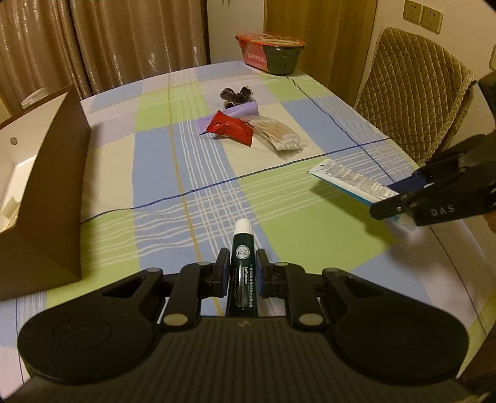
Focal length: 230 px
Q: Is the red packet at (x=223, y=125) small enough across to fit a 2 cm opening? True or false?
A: false
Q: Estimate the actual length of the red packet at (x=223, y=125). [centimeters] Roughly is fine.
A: The physical length of the red packet at (x=223, y=125) comes to roughly 7 cm.
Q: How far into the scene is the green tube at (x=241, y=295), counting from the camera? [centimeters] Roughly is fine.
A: The green tube at (x=241, y=295) is at a depth of 12 cm.
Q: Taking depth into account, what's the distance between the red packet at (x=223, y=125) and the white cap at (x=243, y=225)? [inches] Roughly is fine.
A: The actual distance between the red packet at (x=223, y=125) and the white cap at (x=243, y=225) is close to 9 in.
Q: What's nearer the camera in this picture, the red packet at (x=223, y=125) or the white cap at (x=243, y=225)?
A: Of the red packet at (x=223, y=125) and the white cap at (x=243, y=225), the shallower in depth is the white cap.
